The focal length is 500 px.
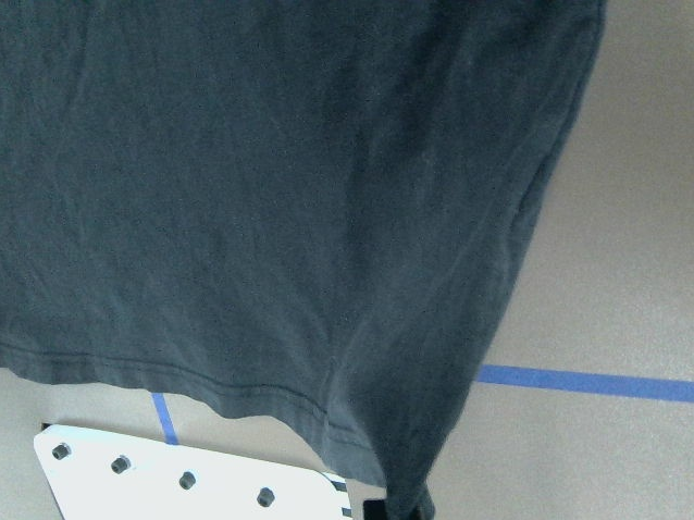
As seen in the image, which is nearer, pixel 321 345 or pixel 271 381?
pixel 321 345

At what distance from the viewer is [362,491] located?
29.7cm

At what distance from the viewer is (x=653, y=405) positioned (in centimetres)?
21.5

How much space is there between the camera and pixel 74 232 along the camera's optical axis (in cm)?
30.3

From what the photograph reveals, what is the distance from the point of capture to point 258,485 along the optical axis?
31.4 cm

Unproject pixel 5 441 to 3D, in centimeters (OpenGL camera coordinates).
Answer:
(-29.7, -15.8, -43.7)

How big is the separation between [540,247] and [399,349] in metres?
0.075

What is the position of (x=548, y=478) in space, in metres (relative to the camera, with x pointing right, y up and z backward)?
(0.099, -0.107, -0.247)

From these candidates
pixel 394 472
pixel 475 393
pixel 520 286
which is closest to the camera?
pixel 394 472

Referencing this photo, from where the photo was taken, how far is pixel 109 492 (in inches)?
14.64

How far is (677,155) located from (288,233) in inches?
6.52

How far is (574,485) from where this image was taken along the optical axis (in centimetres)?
24.3

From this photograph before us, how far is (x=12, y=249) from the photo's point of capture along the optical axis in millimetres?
326

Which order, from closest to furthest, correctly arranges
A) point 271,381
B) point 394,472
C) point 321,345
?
point 394,472 → point 321,345 → point 271,381

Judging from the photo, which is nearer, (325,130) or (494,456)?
(325,130)

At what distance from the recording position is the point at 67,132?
278 mm

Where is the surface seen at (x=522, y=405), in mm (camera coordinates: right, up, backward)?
(83, -69, -238)

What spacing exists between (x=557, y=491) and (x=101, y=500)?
1.074ft

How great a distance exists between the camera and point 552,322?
0.219 meters

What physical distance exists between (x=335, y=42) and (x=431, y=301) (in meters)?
0.120

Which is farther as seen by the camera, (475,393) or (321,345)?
(321,345)

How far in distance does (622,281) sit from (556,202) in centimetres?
4.2

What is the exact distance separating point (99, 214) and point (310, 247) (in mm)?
134
